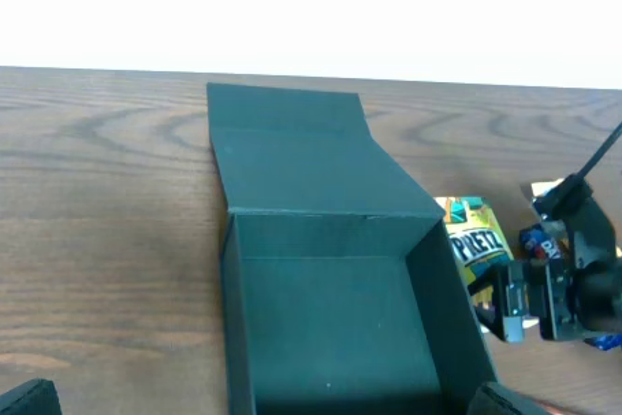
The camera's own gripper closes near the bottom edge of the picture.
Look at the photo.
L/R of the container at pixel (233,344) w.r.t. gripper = Left.
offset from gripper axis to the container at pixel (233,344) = Left by 2.2 cm and down by 15.8 cm.
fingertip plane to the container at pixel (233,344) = 22.0 cm.
